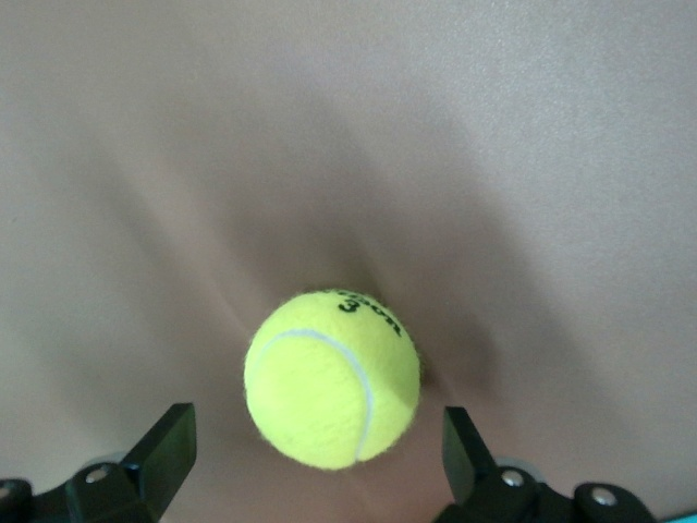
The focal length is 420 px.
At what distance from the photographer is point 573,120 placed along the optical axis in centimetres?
15.0

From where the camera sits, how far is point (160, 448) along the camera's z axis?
4.79 inches

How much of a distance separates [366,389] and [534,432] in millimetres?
90

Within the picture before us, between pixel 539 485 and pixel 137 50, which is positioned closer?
pixel 539 485

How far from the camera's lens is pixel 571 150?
152 mm

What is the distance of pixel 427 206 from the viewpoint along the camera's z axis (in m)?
0.169

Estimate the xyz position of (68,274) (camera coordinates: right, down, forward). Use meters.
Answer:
(-0.149, 0.006, 0.220)

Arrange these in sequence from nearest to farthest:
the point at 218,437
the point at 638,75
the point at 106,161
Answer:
the point at 638,75, the point at 106,161, the point at 218,437

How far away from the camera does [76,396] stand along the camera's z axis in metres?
0.241

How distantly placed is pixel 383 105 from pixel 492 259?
75 mm

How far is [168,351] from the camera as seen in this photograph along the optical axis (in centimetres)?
21.8

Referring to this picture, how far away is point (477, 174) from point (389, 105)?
0.043m

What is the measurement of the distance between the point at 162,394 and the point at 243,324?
0.069 meters

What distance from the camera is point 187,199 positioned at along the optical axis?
193mm

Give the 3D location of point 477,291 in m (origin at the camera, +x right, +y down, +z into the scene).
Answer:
(0.052, 0.012, 0.173)

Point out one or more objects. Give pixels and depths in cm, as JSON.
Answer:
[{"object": "ball", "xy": [332, 377], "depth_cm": 14.1}]

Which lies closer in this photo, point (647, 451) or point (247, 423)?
point (647, 451)

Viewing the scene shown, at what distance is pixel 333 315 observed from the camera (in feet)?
0.492
